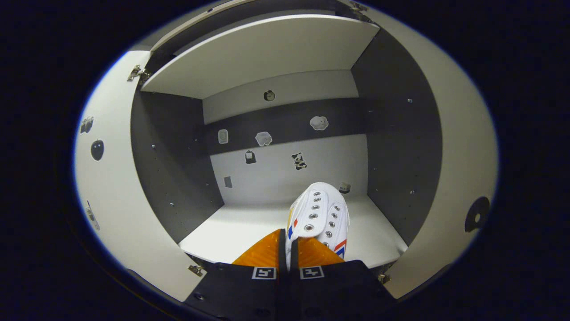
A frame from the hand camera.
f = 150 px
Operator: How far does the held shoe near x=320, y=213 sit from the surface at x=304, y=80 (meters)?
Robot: 0.385
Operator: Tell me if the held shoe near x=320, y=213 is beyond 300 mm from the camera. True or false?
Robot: False
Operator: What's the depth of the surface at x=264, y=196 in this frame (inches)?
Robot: 17.5
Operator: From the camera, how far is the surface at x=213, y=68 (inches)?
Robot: 8.5
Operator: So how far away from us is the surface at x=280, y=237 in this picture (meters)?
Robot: 0.117
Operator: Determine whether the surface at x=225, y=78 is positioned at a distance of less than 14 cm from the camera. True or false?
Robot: False
